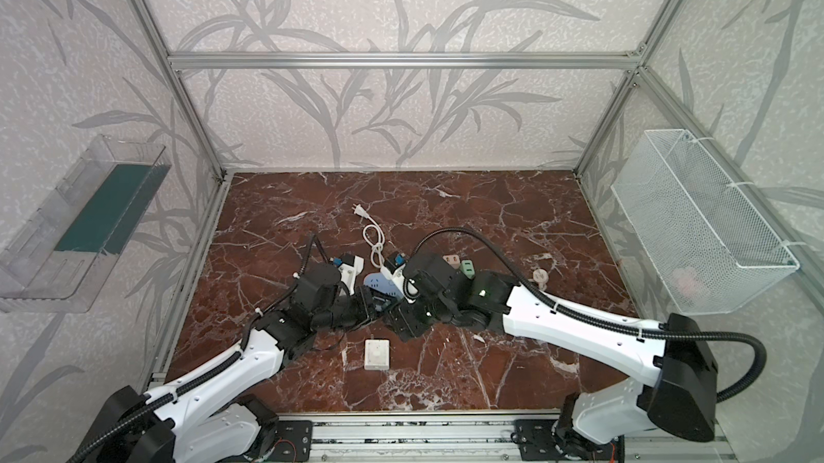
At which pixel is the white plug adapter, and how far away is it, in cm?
(377, 351), 83.9 cm
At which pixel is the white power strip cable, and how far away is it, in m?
(374, 234), 1.078 m
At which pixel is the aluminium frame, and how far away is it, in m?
(177, 63), 0.955 m
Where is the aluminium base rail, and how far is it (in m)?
(338, 442), 0.766 m
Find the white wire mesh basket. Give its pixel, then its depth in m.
(724, 262), 0.615 m
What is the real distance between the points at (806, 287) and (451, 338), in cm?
60.9
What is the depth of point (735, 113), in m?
0.741
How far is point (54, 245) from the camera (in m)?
0.653
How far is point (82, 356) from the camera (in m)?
0.724
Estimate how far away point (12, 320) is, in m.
0.592
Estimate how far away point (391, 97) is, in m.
1.082
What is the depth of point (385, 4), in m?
0.885
